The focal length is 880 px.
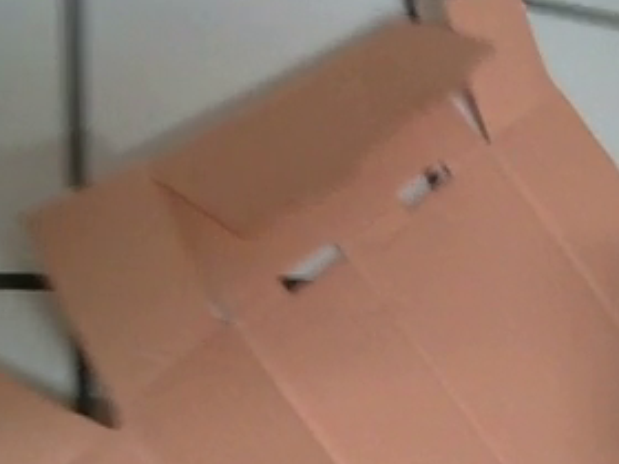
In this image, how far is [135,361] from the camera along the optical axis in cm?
20.9

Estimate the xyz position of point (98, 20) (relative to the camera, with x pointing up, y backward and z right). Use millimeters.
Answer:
(54, -233, -53)

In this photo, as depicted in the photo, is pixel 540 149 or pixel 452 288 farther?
pixel 540 149

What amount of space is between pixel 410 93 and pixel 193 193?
0.244 feet

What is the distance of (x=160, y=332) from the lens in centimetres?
21.3

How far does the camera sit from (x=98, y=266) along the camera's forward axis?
0.697ft

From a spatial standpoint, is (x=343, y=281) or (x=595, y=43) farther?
(x=595, y=43)

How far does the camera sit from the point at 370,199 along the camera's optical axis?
247 millimetres

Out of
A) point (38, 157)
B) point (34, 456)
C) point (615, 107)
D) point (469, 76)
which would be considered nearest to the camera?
point (34, 456)

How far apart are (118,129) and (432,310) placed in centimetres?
9.6

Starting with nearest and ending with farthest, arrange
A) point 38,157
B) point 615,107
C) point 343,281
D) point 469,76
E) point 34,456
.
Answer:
point 34,456, point 38,157, point 343,281, point 469,76, point 615,107

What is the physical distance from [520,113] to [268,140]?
89mm

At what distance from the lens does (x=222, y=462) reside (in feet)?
0.684

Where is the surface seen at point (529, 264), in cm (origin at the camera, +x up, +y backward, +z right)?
(-1.0, -26.1, 6.7)

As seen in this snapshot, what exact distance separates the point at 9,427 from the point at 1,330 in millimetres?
22

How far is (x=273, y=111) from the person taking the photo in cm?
24.2

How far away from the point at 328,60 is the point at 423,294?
7.3cm

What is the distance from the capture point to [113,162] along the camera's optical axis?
0.222m

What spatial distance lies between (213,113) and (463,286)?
0.085 m

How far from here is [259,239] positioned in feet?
0.756

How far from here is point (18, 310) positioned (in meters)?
0.203

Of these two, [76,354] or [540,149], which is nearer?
[76,354]

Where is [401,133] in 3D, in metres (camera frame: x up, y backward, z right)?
(0.029, -0.257, 0.027)
